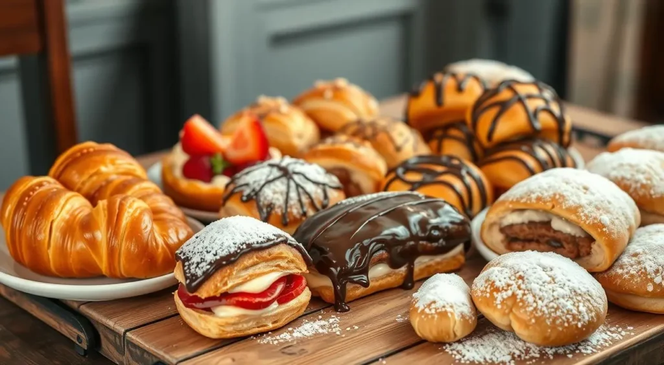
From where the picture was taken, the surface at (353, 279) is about 862 mm away.
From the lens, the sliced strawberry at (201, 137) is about 1033 mm away.
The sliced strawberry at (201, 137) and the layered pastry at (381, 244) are 222 mm apart.
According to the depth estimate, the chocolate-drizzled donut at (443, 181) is 976 mm from the camera.
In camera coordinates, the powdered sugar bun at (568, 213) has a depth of 877 mm.
